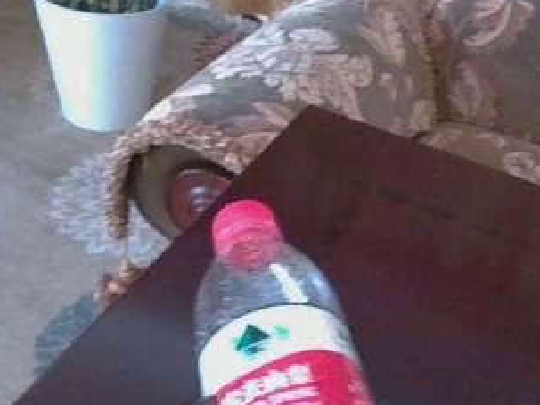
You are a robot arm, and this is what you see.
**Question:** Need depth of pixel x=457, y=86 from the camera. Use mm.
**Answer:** It's roughly 1350 mm from the lens.

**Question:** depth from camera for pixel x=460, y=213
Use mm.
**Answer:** Pixel x=460, y=213 sits about 449 mm away.

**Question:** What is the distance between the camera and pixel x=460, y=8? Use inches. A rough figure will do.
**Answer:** It's roughly 52 in from the lens.

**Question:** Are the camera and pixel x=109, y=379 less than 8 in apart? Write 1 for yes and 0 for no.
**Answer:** 0

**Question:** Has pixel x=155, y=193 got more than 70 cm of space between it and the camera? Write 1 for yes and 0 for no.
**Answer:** 1

